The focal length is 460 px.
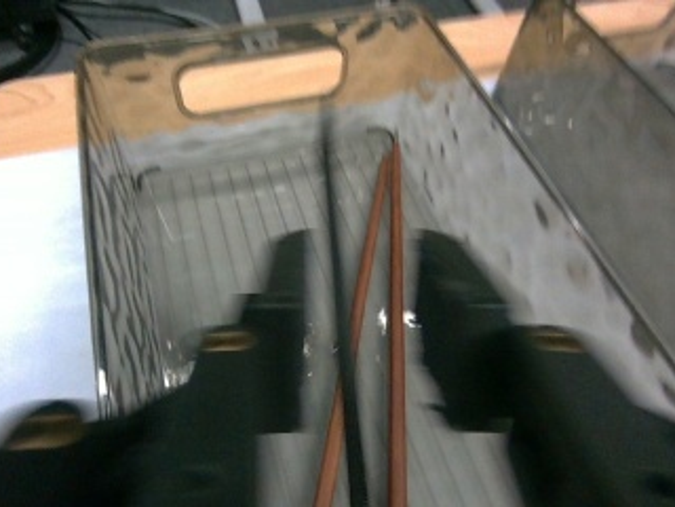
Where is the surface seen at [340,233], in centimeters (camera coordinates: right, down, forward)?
(0.1, -1.0, 23.6)

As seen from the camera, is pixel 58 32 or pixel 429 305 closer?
pixel 429 305

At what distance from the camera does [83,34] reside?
1.288 metres

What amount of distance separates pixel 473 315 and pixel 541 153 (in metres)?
0.227

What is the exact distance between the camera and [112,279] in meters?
0.148

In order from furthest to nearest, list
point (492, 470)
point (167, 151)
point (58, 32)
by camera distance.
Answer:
1. point (58, 32)
2. point (167, 151)
3. point (492, 470)

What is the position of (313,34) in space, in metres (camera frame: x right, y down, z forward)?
(-0.011, -0.100, 0.210)

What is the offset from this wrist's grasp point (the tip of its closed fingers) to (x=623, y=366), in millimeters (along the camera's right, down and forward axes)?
(86, 29, 36)

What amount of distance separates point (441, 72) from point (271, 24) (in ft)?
0.263

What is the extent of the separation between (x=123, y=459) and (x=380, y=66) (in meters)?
0.223

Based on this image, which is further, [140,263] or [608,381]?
[140,263]

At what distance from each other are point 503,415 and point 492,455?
5.20 inches

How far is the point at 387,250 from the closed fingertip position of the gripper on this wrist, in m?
0.119

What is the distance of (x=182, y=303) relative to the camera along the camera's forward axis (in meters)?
0.209

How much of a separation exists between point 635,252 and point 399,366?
0.129m

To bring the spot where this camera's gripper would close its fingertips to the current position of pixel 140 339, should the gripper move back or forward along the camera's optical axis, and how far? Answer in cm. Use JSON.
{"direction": "forward", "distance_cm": 5.3}

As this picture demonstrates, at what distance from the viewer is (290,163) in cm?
25.7

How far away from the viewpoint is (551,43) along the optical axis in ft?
0.801

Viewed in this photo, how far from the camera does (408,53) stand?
23.4 centimetres

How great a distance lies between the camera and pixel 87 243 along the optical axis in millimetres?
135

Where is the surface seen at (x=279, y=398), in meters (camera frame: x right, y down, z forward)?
(-0.011, 0.026, 0.083)

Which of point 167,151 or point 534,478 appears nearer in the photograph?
point 534,478

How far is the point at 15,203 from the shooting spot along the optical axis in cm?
23.0

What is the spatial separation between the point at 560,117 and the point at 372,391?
178 mm

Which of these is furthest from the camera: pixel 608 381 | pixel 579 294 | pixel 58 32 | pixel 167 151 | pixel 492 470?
pixel 58 32

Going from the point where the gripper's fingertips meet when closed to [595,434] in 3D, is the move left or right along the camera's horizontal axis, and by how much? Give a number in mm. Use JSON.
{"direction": "right", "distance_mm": 24}

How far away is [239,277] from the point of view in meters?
0.218
